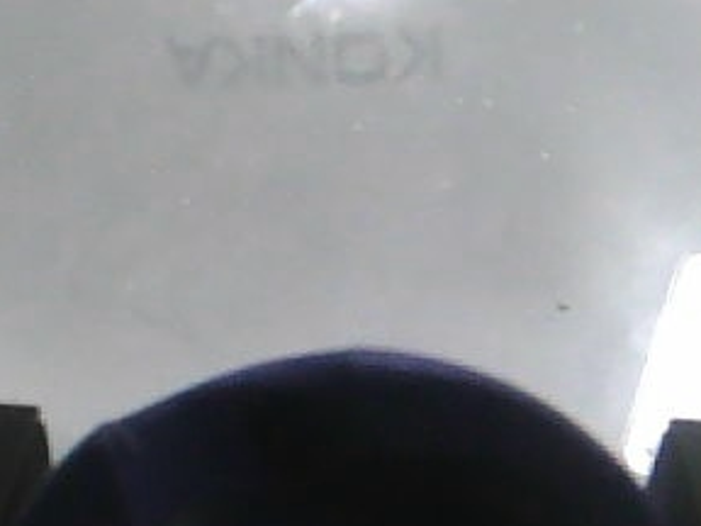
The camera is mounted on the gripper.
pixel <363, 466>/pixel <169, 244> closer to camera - Pixel <363, 466>.
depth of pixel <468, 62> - 14.7cm.
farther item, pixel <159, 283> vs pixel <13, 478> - Pixel <159, 283>.
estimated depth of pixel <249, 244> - 15.4cm.
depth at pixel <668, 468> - 10.4cm.
